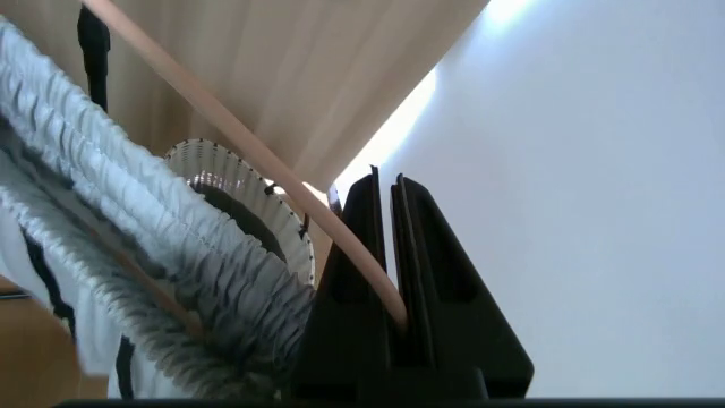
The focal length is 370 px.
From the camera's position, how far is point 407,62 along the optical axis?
0.999 meters

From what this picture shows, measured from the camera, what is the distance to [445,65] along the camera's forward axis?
3.207 feet

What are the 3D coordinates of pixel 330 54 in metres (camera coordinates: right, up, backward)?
(-0.075, 0.380, -0.938)

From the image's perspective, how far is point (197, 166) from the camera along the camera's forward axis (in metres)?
0.818

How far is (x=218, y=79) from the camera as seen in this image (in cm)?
92.4

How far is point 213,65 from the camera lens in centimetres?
87.2

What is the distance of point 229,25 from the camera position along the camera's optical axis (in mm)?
776

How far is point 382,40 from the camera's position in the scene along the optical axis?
919mm

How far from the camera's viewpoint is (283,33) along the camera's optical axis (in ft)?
2.768

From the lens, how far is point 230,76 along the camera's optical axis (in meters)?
0.922

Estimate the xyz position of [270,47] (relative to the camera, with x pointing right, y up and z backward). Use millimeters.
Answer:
(-212, 372, -869)

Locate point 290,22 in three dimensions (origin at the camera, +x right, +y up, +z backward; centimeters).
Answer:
(-15.4, 40.5, -81.7)
